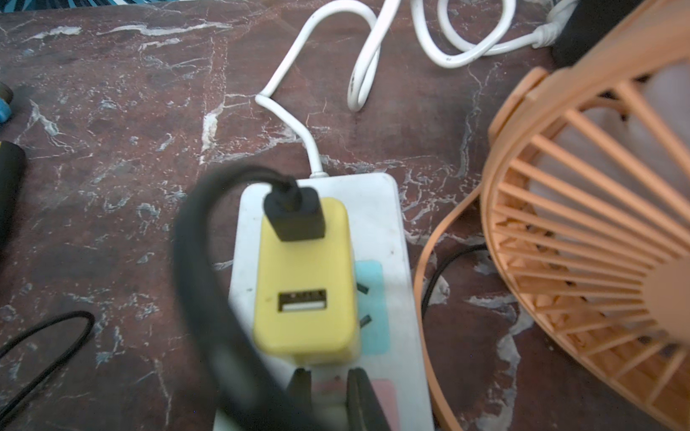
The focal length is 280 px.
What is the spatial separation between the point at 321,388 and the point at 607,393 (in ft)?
0.413

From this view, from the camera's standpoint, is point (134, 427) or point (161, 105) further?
point (161, 105)

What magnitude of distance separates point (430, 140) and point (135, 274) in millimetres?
195

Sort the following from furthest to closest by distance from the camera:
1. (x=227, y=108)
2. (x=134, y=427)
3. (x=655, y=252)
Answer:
1. (x=227, y=108)
2. (x=134, y=427)
3. (x=655, y=252)

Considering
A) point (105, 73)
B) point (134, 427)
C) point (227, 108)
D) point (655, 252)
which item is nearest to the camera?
point (655, 252)

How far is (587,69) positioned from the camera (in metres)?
0.073

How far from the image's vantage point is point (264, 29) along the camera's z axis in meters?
0.252

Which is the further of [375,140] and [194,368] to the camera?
[375,140]

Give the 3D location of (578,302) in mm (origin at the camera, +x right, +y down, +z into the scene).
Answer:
(94, 33, 119)

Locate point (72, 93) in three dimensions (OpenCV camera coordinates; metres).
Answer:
(-0.225, -0.094, 0.223)

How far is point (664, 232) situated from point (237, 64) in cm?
26.2

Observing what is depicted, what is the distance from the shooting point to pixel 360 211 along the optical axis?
0.134 metres

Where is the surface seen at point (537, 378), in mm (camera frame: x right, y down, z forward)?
(86, 68, 131)

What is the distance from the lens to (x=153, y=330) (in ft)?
0.462

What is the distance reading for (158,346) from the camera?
5.40 inches

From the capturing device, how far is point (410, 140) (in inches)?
7.56

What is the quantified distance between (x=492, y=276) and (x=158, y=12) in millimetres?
358

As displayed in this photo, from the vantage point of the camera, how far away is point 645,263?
0.304ft

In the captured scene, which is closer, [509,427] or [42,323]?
[509,427]

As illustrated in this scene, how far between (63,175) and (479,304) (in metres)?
0.274

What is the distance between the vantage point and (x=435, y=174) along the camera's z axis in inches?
7.08

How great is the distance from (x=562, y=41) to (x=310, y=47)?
0.603ft

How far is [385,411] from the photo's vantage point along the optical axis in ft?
0.324
